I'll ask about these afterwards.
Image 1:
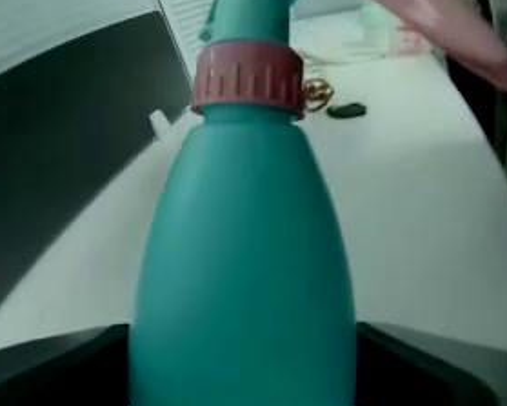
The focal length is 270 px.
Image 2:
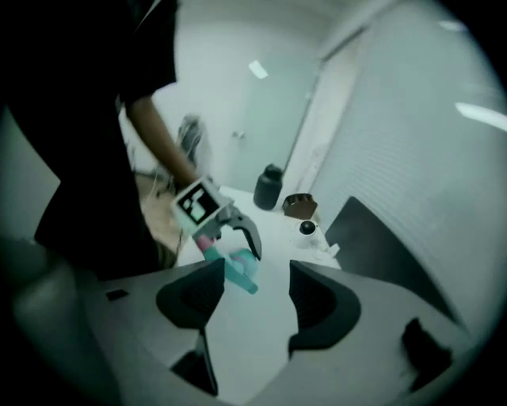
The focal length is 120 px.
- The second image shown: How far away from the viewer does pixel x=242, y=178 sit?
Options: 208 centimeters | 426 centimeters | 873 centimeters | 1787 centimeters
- 208 centimeters
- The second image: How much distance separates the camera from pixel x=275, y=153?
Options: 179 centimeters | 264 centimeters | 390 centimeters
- 179 centimeters
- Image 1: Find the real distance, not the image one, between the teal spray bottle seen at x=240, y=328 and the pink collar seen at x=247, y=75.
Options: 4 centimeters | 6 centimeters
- 6 centimeters
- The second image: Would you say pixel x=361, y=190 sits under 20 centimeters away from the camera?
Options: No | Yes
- No
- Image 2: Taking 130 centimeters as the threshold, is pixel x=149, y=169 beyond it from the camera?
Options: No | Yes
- Yes
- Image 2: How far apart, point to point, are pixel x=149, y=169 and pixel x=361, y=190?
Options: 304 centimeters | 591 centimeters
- 304 centimeters
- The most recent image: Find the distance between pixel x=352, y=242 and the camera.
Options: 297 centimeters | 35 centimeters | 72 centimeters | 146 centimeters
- 35 centimeters
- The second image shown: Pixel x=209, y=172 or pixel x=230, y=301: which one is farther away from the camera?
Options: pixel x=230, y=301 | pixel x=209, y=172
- pixel x=209, y=172
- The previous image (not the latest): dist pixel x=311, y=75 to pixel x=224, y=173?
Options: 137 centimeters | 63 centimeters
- 63 centimeters
